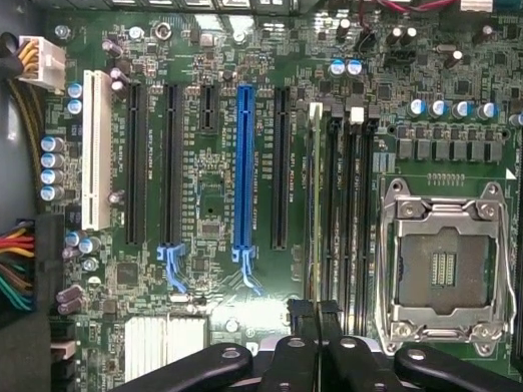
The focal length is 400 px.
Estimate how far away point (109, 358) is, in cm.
23.0
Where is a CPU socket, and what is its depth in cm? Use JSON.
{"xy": [444, 281], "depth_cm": 22.9}
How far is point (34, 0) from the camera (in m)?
0.213
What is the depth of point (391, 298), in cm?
22.9
